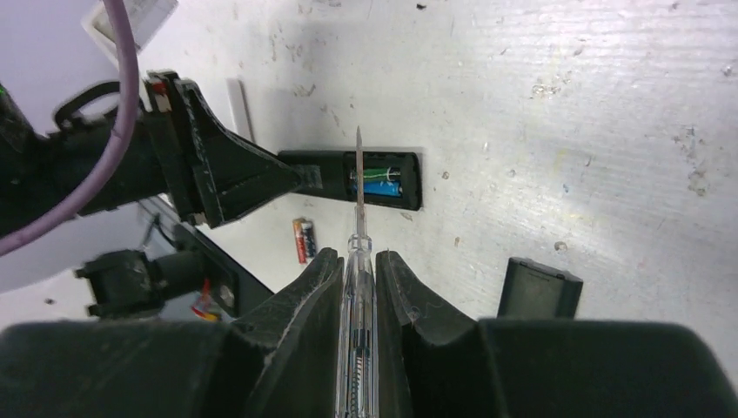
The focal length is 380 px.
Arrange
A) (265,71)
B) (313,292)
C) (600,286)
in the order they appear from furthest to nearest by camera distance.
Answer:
(265,71), (600,286), (313,292)

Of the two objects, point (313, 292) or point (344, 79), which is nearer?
point (313, 292)

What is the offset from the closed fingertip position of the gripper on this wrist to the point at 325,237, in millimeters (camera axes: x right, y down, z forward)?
(-34, 8, 193)

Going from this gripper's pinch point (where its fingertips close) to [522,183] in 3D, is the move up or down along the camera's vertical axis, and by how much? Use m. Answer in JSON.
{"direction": "up", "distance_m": 0.032}

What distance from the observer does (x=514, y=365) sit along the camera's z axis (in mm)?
30

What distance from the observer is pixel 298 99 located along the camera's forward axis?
330 millimetres

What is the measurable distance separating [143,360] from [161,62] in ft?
1.988

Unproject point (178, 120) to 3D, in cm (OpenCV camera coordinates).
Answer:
(-11.9, -5.6, 23.9)

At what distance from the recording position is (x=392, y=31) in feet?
0.808

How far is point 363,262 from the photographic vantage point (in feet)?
0.433

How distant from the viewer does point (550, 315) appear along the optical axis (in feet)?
0.671

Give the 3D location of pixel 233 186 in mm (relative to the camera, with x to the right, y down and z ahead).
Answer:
(-97, -16, 276)

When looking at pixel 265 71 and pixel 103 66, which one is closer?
pixel 265 71

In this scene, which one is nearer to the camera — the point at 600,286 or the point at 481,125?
the point at 600,286

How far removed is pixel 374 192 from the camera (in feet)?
0.889

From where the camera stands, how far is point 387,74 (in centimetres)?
25.6

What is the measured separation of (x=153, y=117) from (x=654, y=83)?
263mm

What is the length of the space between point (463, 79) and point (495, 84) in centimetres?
2.0

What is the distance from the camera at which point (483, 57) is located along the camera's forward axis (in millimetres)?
208

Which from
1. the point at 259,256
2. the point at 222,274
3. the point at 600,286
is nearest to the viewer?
the point at 600,286

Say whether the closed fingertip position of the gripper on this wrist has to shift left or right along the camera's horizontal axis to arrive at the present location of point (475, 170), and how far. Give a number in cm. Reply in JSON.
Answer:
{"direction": "right", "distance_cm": 6.8}

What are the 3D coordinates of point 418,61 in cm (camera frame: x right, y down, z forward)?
(3.3, -9.3, 23.8)

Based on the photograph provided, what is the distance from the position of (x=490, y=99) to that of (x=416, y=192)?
0.246 ft

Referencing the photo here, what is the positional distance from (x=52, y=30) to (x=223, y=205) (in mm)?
548

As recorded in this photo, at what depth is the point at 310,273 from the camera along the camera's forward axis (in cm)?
11.0

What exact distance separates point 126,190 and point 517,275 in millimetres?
249

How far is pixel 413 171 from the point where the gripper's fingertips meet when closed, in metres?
0.114
